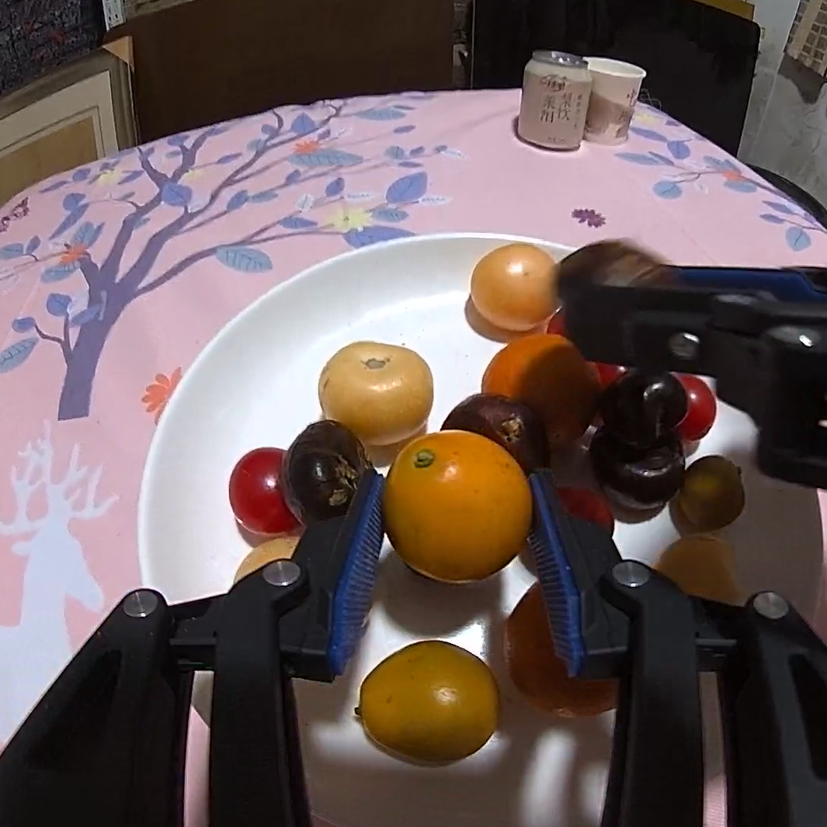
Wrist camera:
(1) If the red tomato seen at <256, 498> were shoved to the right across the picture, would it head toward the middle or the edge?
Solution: The middle.
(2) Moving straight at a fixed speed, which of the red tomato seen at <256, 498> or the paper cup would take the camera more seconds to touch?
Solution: The paper cup.
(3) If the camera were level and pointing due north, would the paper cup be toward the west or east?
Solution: East.
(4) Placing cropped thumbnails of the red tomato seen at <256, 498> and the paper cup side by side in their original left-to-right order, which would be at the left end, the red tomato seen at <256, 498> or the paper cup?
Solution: The red tomato.
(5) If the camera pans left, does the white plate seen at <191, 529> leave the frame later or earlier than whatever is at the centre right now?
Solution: Later.
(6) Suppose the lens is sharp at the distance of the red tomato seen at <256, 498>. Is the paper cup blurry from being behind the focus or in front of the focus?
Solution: Behind the focus.
